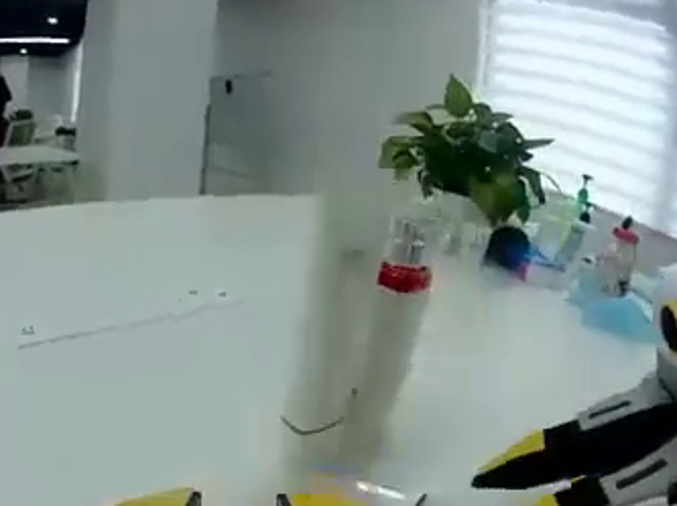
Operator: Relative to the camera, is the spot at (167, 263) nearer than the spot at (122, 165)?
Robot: Yep
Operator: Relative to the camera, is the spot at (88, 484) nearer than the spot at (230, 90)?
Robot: Yep
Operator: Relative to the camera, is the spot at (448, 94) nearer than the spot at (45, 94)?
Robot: Yep
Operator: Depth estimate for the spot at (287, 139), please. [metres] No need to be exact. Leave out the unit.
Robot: 3.1
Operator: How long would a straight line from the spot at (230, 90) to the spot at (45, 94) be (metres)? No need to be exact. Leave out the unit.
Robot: 3.0
